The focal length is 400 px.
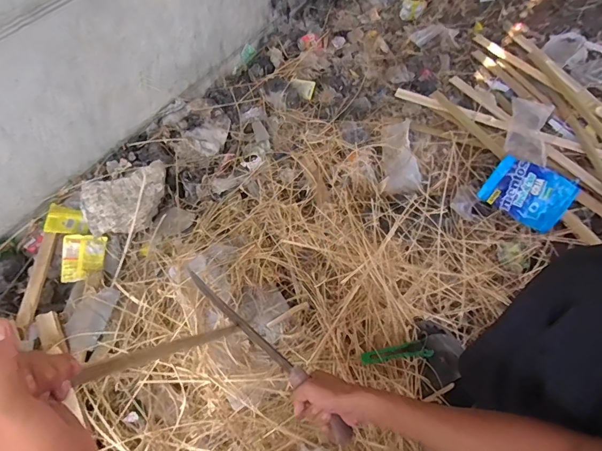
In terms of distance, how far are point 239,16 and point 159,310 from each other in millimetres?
967

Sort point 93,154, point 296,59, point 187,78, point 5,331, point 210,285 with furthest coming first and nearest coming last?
point 296,59 > point 187,78 > point 93,154 > point 210,285 > point 5,331

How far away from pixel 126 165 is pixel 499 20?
4.354 ft

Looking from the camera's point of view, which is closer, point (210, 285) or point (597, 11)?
point (210, 285)

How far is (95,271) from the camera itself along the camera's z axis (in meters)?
1.004

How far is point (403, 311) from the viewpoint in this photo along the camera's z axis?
84.2cm

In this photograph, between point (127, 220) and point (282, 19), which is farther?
point (282, 19)

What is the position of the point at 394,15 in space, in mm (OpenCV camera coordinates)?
(350, -788, 1491)

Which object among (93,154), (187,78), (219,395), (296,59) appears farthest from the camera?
(296,59)

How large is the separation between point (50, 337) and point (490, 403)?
86.9cm

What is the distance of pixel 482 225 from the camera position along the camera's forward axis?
98.1 cm

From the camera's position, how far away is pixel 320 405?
59.0 cm

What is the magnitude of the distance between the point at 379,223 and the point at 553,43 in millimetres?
937

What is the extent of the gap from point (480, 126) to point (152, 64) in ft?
3.070

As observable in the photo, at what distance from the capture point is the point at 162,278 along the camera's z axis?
0.893 m

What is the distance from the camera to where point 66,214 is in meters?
1.045

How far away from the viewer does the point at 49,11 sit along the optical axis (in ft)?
2.808

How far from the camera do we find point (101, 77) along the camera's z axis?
102.6 centimetres

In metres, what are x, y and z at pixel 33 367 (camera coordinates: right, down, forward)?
(-0.201, 0.107, 0.298)

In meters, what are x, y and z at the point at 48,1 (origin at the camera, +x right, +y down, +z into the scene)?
(-0.538, -0.477, 0.847)

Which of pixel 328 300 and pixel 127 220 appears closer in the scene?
pixel 328 300

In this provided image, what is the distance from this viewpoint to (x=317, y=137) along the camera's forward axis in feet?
3.691

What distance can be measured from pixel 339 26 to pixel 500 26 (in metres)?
0.557
